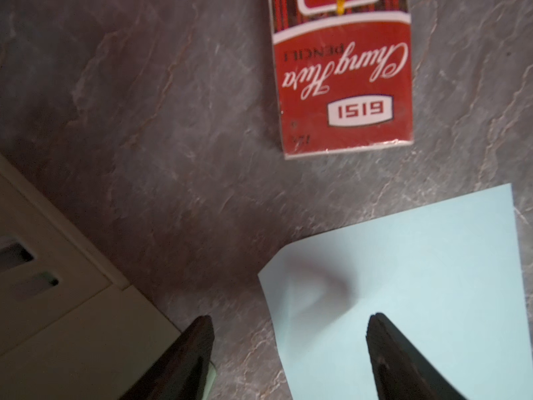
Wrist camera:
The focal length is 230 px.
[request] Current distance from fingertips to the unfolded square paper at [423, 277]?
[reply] 6.5 centimeters
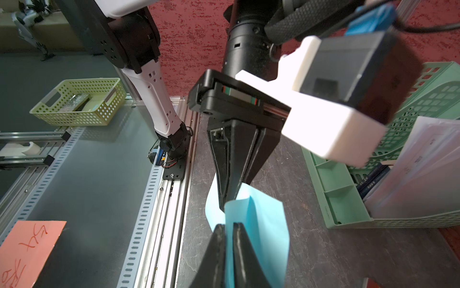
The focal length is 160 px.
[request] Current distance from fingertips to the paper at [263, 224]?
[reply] 2.4 centimeters
